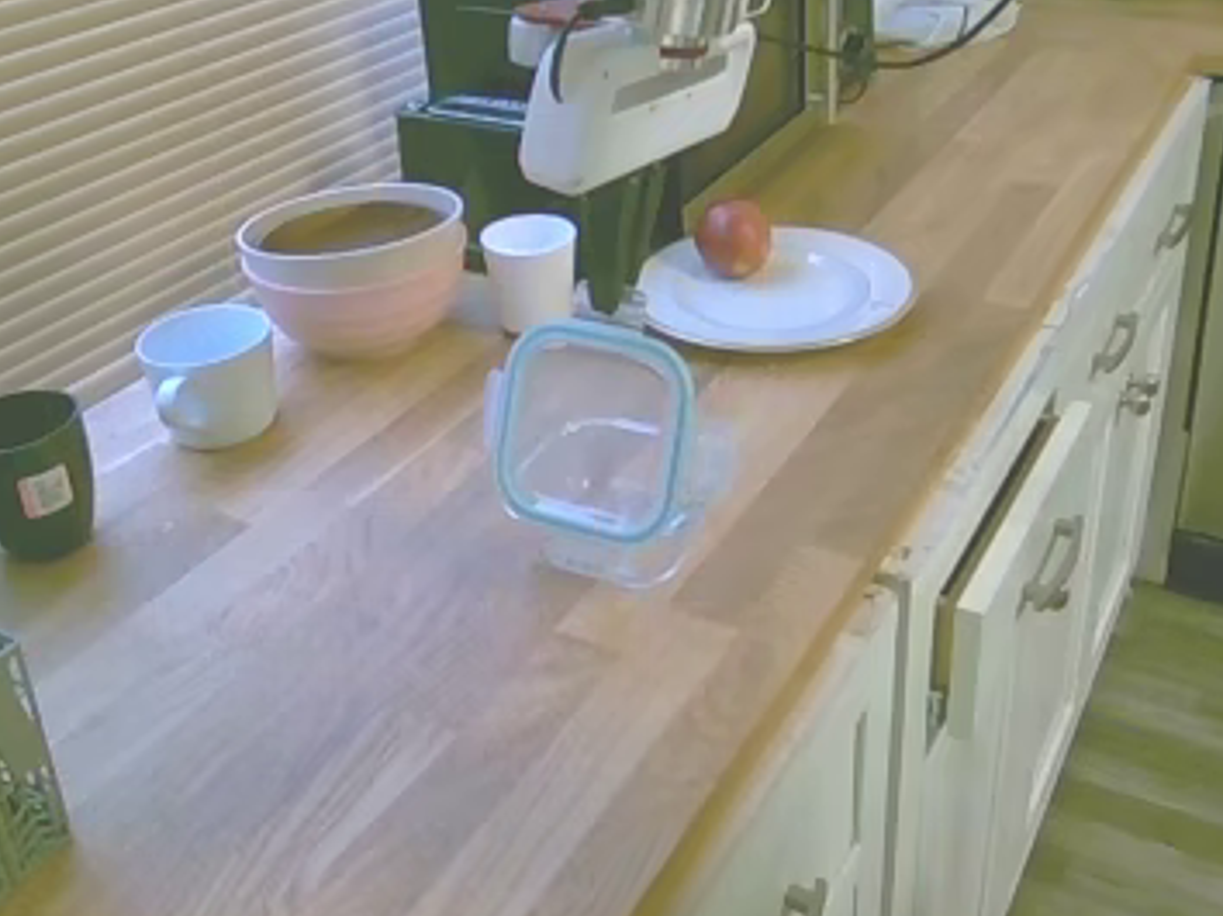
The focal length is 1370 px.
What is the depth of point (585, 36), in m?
0.685
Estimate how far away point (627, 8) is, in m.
0.709
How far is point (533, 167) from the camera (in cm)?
70.6
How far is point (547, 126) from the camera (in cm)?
69.5
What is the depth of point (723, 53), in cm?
80.6
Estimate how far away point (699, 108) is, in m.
0.797
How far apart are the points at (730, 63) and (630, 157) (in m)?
0.119
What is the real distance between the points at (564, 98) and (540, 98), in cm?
1.4
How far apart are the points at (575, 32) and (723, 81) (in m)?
0.161
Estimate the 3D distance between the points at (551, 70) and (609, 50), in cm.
3.2
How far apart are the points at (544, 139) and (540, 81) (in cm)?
3.0
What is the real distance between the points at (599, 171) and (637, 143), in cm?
3.9
